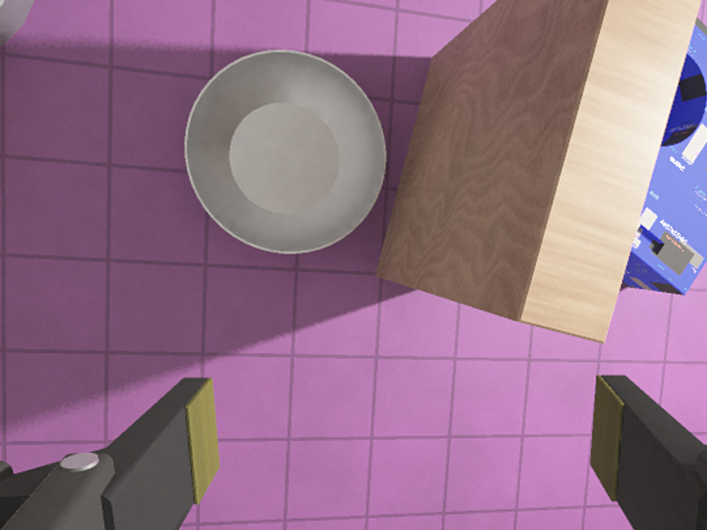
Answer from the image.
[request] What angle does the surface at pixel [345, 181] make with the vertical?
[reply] approximately 52°
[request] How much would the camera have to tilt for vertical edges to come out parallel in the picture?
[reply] approximately 80°
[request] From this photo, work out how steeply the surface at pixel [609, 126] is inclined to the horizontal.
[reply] approximately 0°
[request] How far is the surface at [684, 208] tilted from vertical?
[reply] approximately 90°
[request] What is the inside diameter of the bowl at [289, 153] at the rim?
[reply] approximately 4 in
